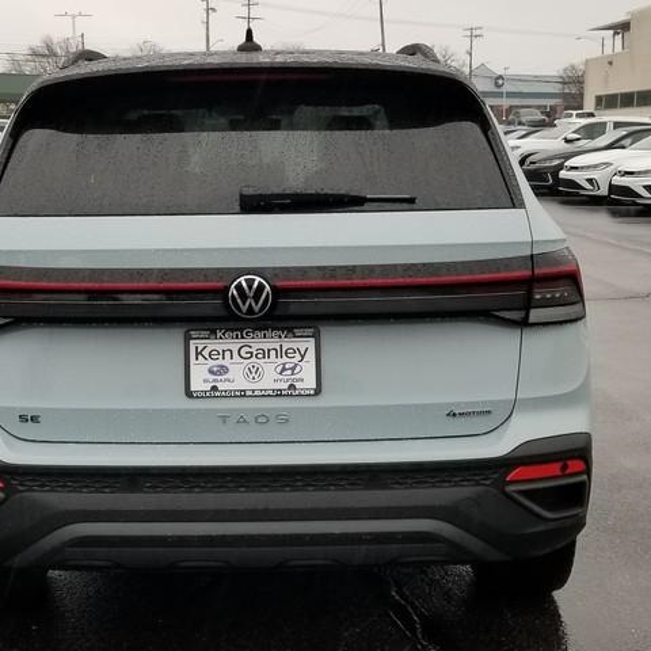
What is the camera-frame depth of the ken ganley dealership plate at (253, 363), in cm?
150.0
